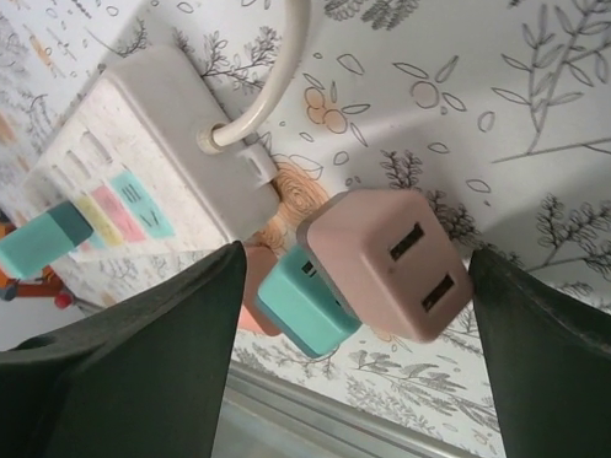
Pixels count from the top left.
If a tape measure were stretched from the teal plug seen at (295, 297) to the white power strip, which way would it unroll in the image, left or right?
Left

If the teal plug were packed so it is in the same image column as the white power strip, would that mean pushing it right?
No

